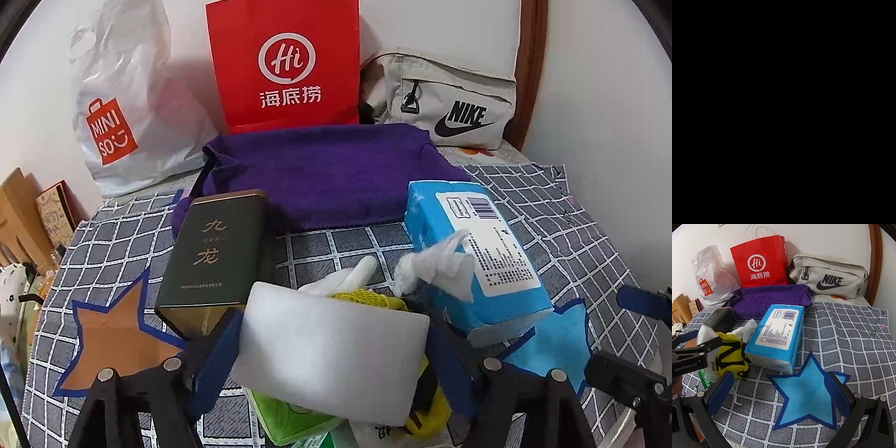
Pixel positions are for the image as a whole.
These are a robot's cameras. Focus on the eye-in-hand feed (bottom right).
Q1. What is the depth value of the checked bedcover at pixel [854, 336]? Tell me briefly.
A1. Roughly 24.2 cm.

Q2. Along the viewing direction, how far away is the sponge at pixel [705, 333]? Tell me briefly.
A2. Roughly 16.7 cm.

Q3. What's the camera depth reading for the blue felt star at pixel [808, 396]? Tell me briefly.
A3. Depth: 16.4 cm.

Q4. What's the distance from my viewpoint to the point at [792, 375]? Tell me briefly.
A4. That's 19.8 cm.

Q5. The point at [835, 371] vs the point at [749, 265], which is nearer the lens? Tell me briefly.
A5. The point at [835, 371], it seems.

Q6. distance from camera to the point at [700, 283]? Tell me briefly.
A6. The depth is 37.0 cm.

